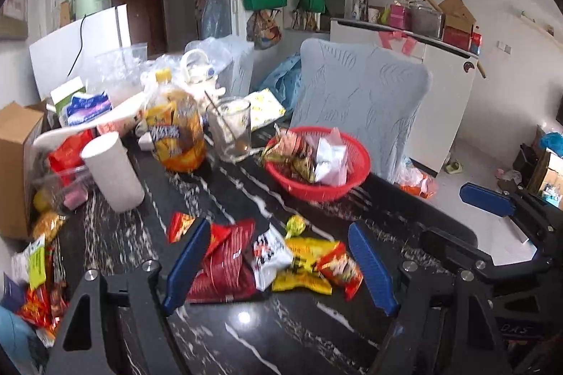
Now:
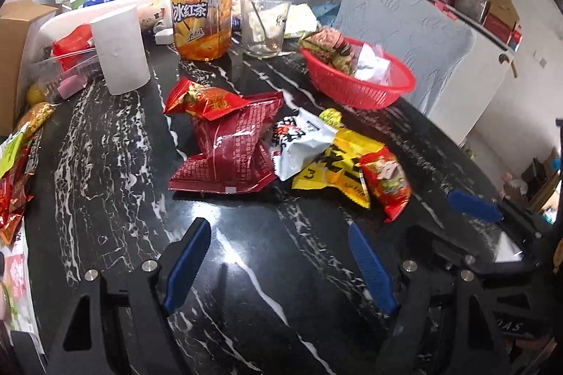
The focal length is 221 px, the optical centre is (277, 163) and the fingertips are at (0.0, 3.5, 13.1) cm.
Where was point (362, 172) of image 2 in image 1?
[320, 273]
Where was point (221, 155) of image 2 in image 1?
[217, 280]
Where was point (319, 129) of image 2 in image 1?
[283, 247]
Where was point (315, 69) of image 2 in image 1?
[278, 179]
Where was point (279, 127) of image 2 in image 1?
[254, 249]
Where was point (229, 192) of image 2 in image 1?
[228, 300]
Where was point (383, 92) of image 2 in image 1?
[337, 191]
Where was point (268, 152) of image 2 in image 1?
[250, 268]
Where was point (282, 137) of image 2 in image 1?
[258, 259]
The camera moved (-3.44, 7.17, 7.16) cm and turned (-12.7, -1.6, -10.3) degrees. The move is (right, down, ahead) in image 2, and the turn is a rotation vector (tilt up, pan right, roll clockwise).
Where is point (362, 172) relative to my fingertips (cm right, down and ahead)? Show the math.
Match in image 1: (320, 273)
Lens distortion: significant, but it mostly cancels in the depth
Without the rotation = (320, 273) rotated by (12.7, 1.6, 10.3) degrees = (308, 223)
Shift in x = 308 - 362 = -54 px
Pixels from centre = 308 - 277 = 31 px
Depth = (focal length · move right - pixels from centre · move ahead) / shift = (221 · (-3.44) - 31 · 7.16) / (-54) = (-760.24 - 221.96) / (-54) = -982.2 / (-54) = 18.2 cm
Right of the camera ≈ 7.3 cm
Down from the camera ≈ 0.8 cm
Offset = (right, down, depth) - fingertips = (7.3, 0.8, 18.2) - (0.0, 3.5, 13.1) = (7.3, -2.7, 5.1) cm
Between the fingers? no
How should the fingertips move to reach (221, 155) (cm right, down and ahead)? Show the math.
Match in image 1: (217, 280)
Lens distortion: too large to triangulate
Estimated depth ≈ 16.1 cm
Right of the camera = (x - centre x) · depth / focal length = (221 - 277) · 16.1 / 221 = -4.1 cm
Down from the camera = (y - centre y) · depth / focal length = (155 - 163) · 16.1 / 221 = -0.6 cm
Offset = (right, down, depth) - fingertips = (-4.1, -0.6, 16.1) - (0.0, 3.5, 13.1) = (-4.1, -4.1, 3.0) cm
Between the fingers? no
